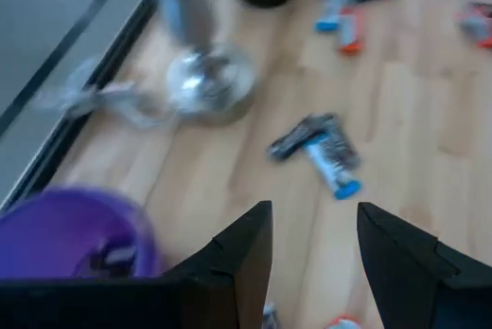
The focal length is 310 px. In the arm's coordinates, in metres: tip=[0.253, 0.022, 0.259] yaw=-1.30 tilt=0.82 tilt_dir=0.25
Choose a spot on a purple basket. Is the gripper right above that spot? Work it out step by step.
Purple basket: pixel (43, 238)
Going straight down, the gripper lands at: (294, 285)
Error right in the image ≈ -0.251 m
Error up in the image ≈ 0.038 m
Image right, in the arm's axes = (cos(yaw), sin(yaw)) = (cos(-1.30), sin(-1.30)) = (0.267, -0.964)
Image up, in the arm's axes = (-sin(yaw), cos(yaw)) = (0.964, 0.267)
Move = error right × image right + error up × image up = -0.251 × (0.267, -0.964) + 0.038 × (0.964, 0.267) = (-0.030, 0.252) m
Target = tip + move = (0.253, 0.022) + (-0.030, 0.252) = (0.223, 0.274) m
Distance to move = √((-0.030)² + 0.252²) = 0.254 m
Lined up (within 0.02 m)? 0.254 ≥ 0.02, so no
